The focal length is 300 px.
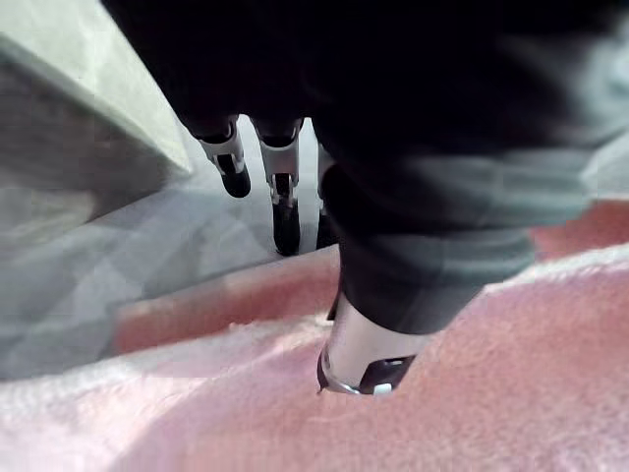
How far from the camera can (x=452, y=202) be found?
5.0 centimetres

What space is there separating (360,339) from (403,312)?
17 mm

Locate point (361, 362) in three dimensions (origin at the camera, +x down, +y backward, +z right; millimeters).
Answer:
(32, -82, 11)

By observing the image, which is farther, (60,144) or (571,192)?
(60,144)

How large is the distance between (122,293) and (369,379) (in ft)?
0.416

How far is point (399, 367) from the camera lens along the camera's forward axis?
82 mm

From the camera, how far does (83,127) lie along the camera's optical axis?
9.9 centimetres

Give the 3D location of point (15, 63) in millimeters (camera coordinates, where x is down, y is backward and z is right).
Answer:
(-46, -71, -77)

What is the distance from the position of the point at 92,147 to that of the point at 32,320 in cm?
9.8

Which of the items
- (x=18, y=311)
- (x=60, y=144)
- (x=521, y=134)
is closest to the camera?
(x=521, y=134)

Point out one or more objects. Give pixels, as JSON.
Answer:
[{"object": "pink towel", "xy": [492, 392]}]

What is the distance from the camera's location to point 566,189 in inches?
2.04

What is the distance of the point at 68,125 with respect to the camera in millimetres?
95

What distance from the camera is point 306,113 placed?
77 mm

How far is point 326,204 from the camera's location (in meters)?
0.061

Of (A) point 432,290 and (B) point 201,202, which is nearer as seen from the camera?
(A) point 432,290

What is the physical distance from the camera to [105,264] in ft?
0.482
